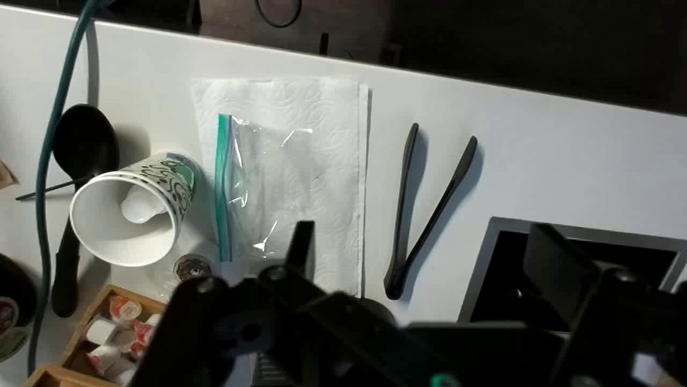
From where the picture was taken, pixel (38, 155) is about 425 millimetres away.
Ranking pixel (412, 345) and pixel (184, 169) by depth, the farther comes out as pixel (184, 169).
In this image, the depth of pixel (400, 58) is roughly 1130 millimetres.
